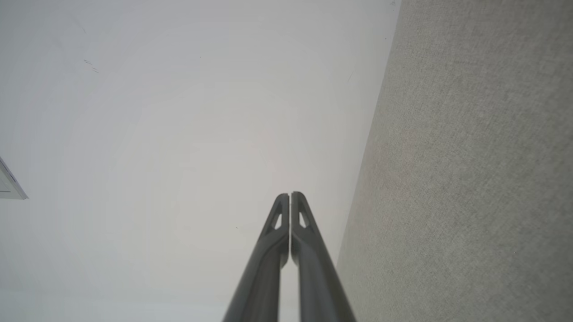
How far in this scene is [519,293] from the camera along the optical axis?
0.12 metres

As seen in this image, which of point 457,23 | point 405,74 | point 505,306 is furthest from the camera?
point 405,74

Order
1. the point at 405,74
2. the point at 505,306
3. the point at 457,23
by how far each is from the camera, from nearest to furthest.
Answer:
the point at 505,306, the point at 457,23, the point at 405,74

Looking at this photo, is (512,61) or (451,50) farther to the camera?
(451,50)

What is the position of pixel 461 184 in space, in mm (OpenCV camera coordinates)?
(129, 17, 161)

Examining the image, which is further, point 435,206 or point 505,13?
point 435,206

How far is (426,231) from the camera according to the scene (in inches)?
7.59

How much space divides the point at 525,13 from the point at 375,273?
0.28 metres

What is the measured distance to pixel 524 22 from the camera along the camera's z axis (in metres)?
0.12

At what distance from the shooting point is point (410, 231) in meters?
0.21

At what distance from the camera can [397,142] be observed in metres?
0.25

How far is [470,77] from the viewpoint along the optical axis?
160mm

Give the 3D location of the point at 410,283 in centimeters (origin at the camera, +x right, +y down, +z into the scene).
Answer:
(12.2, 12.0, 20.7)

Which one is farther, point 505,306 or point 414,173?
point 414,173

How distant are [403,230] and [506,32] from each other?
17.5 centimetres

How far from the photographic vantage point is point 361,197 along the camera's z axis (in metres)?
0.35

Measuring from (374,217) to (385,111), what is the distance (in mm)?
138

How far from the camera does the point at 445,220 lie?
0.17 m

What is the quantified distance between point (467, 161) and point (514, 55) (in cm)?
6.8

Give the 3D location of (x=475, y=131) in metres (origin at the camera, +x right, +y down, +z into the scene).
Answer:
(0.130, -0.021, 0.153)

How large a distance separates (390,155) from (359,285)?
0.21 m

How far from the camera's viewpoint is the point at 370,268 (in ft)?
0.97

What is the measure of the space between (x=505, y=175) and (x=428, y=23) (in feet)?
0.52
